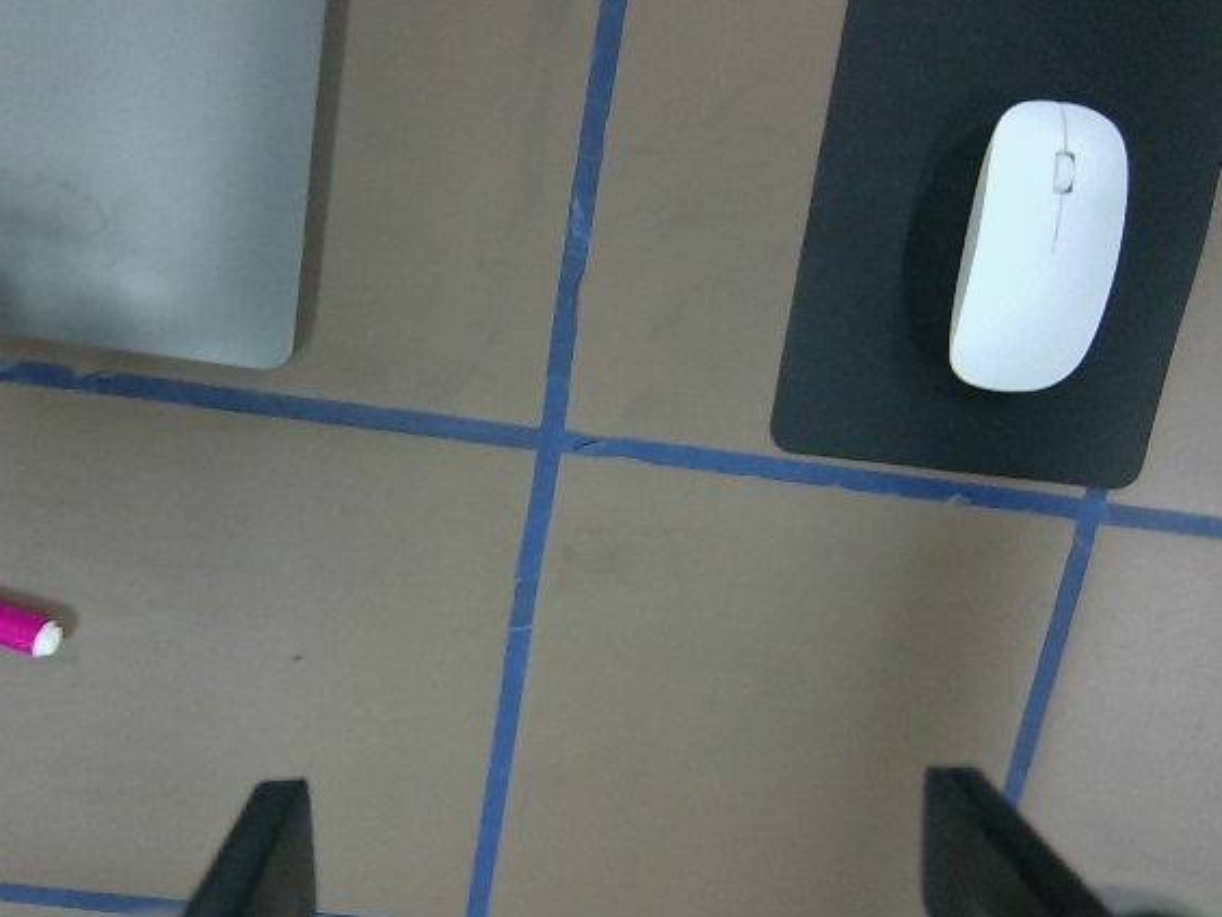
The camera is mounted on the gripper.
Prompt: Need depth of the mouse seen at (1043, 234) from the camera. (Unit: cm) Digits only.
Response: 38.3

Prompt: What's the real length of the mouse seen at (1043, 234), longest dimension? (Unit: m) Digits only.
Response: 0.113

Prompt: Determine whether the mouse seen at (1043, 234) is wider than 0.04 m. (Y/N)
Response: Y

